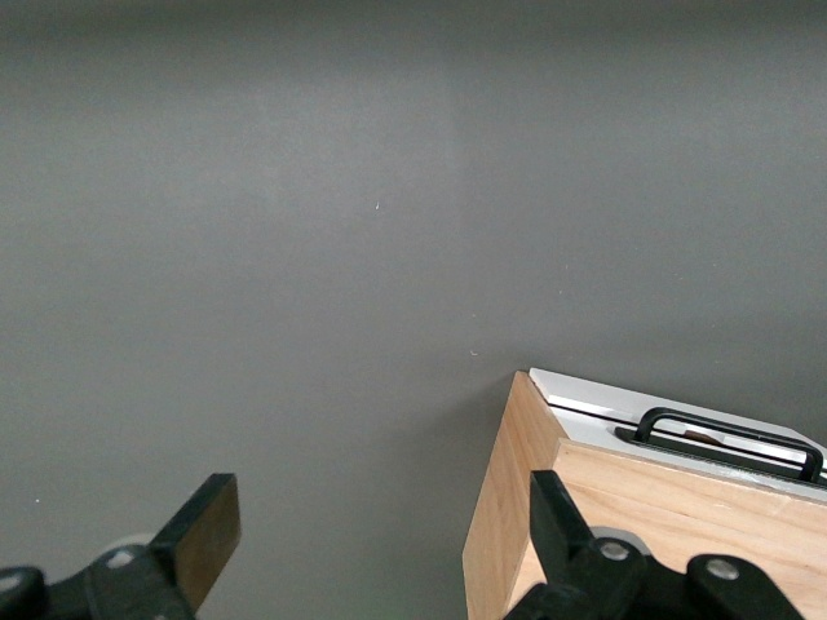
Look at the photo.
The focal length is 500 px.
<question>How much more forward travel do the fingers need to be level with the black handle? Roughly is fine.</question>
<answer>28 centimeters</answer>
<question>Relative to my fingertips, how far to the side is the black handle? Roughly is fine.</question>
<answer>31 centimeters to the right</answer>
